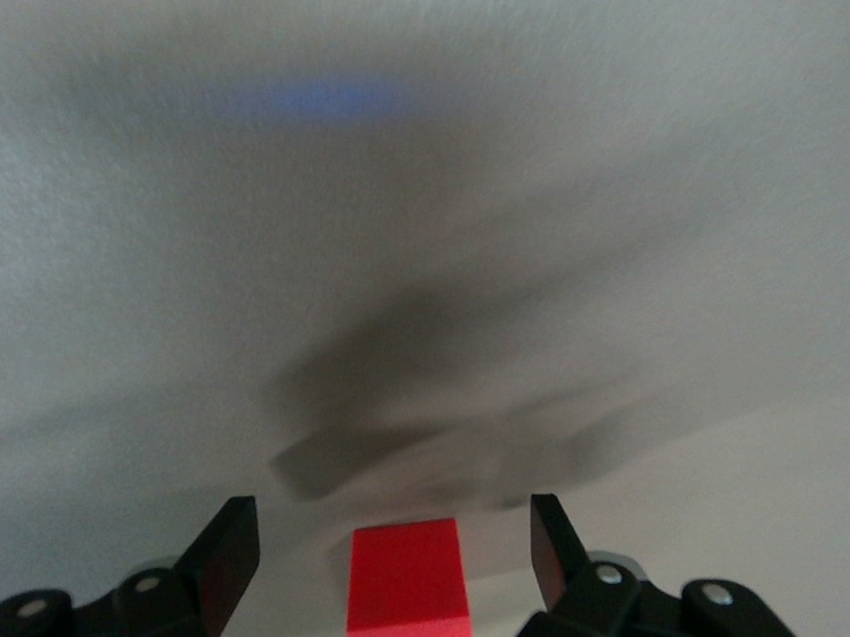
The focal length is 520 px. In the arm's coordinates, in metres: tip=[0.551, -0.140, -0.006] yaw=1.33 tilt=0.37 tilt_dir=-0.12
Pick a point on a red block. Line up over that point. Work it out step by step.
Red block: at (405, 589)
Where the gripper would land: (394, 492)
Error right in the image ≈ 0.003 m
Error up in the image ≈ -0.019 m
Image right, in the arm's axes = (cos(yaw), sin(yaw)) = (cos(1.33), sin(1.33)) = (0.238, 0.971)
Image up, in the arm's axes = (-sin(yaw), cos(yaw)) = (-0.971, 0.238)
Move = error right × image right + error up × image up = 0.003 × (0.238, 0.971) + (-0.019) × (-0.971, 0.238) = (0.019, -0.002) m
New position = tip + move = (0.551, -0.140) + (0.019, -0.002) = (0.570, -0.142) m
Distance to move = √(0.019² + (-0.002)²) = 0.019 m
Lined up to begin with (within 0.02 m)? 0.019 < 0.02, so yes
